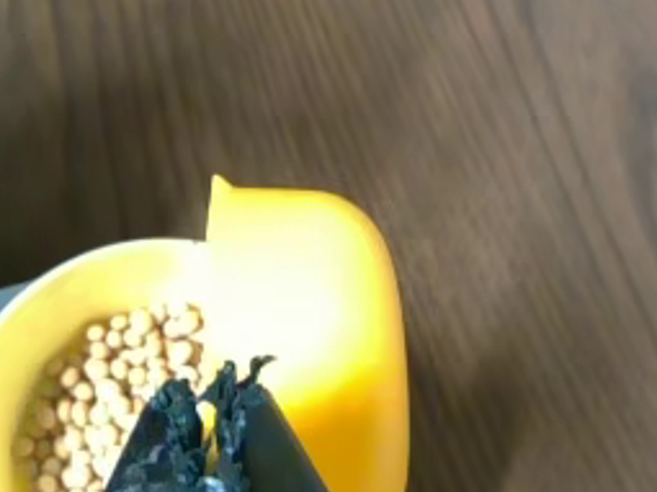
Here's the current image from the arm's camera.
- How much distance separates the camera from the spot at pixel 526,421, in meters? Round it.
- 0.33 meters.
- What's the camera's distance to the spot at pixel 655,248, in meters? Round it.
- That's 0.36 meters.
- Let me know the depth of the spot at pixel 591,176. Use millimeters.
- 363 millimeters.
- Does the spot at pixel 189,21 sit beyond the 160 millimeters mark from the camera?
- Yes
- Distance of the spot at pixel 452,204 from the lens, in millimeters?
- The camera is 350 millimeters from the spot at pixel 452,204.
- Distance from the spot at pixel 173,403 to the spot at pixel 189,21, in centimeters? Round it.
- Just about 29 centimeters.
